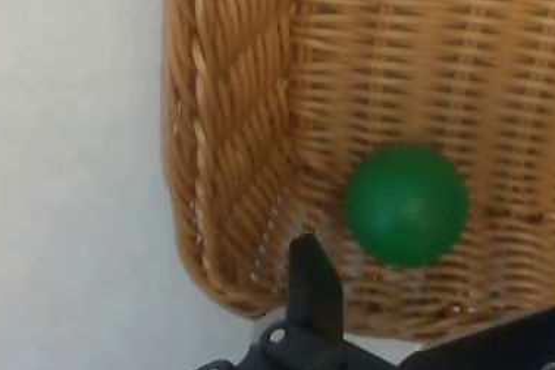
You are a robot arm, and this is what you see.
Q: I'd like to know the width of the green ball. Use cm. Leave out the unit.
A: 4.5
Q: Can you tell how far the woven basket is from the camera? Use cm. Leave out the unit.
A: 27.7
